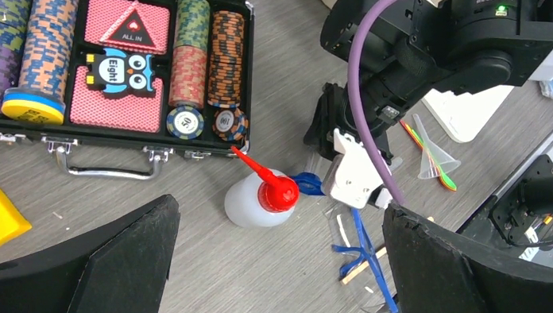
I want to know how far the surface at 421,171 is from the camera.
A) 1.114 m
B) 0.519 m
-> B)
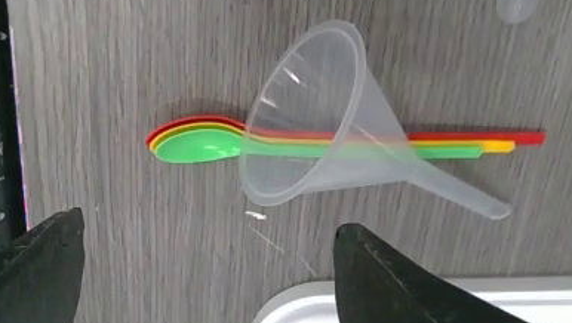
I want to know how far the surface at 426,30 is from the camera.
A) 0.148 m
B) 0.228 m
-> B)
